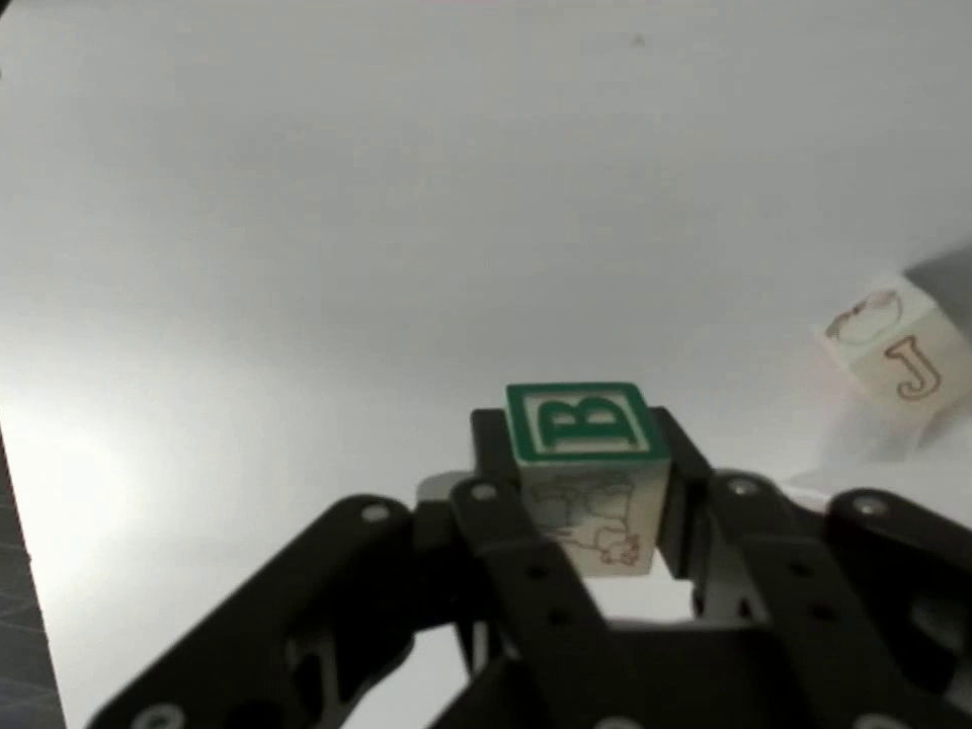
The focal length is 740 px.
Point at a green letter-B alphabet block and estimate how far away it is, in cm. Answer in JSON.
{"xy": [588, 475], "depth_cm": 14.2}
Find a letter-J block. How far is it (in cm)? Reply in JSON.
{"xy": [910, 350], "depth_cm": 21.4}
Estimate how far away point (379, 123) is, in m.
0.243
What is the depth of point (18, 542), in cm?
178.8
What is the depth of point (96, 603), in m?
0.378
